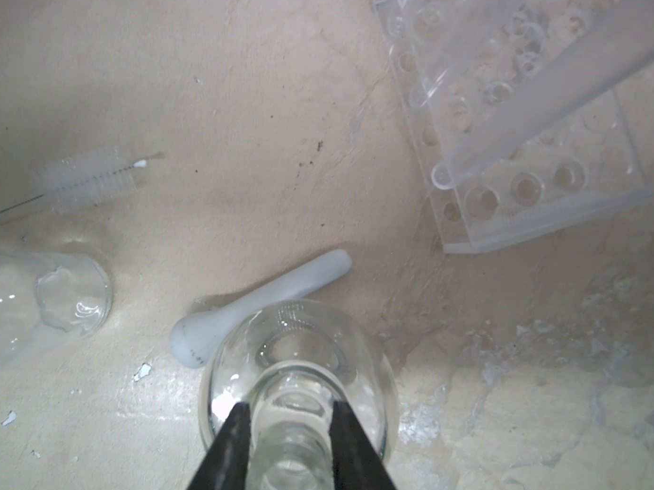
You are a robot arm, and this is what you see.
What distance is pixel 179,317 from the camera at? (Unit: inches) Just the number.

7

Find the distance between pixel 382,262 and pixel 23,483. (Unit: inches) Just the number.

9

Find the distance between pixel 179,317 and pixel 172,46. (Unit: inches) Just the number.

6

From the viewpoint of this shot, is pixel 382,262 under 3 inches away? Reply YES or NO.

NO.

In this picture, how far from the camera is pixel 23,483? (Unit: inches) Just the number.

6

